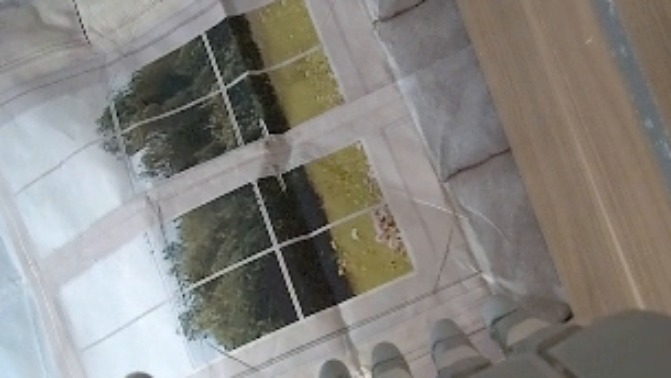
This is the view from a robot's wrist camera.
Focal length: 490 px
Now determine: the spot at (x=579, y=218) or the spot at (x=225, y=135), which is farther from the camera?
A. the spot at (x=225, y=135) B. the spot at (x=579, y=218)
A
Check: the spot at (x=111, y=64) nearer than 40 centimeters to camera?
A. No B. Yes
A
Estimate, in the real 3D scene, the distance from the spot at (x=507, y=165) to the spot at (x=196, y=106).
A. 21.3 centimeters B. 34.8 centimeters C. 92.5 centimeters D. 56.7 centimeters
B
